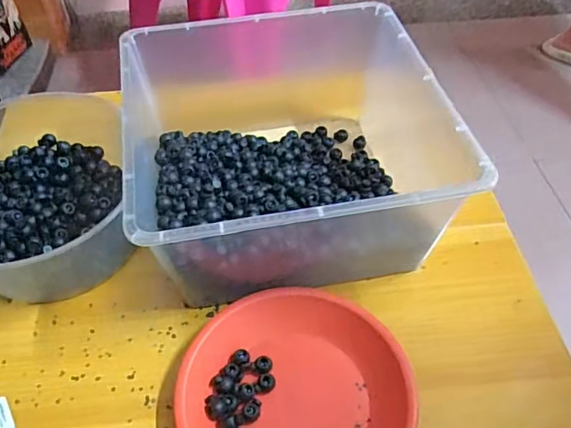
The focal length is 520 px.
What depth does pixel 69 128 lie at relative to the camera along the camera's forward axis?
657mm

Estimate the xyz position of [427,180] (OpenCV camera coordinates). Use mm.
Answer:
(142, -33, 527)

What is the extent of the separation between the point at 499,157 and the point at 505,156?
0.017 metres

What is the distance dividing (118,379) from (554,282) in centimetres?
103.4

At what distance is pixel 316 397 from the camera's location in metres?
0.445

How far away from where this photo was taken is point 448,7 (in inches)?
66.05

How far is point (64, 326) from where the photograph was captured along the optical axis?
493 mm

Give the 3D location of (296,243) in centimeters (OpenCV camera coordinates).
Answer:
(1.0, 2.7, 45.7)

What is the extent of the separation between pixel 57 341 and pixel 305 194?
0.277m

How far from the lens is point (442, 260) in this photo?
0.555m

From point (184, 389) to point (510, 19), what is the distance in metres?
1.573

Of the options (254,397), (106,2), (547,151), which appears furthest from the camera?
(106,2)

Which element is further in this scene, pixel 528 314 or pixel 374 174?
pixel 374 174

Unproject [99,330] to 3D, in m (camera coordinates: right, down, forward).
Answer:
(-0.178, 0.112, 0.489)

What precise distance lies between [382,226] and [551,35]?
1347 millimetres

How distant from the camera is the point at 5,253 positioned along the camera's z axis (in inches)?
20.39

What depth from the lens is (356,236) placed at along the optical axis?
473mm

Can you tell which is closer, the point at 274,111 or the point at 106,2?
the point at 274,111

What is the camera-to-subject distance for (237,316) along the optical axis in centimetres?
48.5

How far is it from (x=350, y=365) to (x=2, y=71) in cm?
135.5

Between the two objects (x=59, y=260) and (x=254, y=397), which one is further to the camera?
(x=59, y=260)

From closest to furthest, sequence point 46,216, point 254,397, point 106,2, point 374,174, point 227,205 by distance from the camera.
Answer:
1. point 254,397
2. point 227,205
3. point 46,216
4. point 374,174
5. point 106,2

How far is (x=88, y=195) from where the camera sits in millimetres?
548
